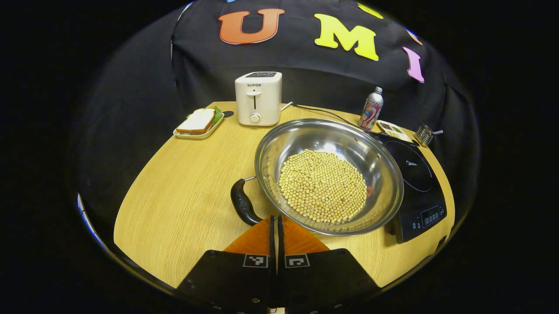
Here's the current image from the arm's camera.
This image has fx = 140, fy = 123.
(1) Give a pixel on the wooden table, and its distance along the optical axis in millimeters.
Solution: <183, 187>, 227 mm
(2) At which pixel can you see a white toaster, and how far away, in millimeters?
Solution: <258, 98>, 319 mm
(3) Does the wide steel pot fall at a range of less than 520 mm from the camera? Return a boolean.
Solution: True
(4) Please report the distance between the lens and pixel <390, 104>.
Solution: 563 mm
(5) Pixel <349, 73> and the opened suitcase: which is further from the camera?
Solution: The camera can't see the opened suitcase from here.
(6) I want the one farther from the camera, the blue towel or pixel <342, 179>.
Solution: I don't see a blue towel.
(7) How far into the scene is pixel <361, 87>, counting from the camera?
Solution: 543 mm
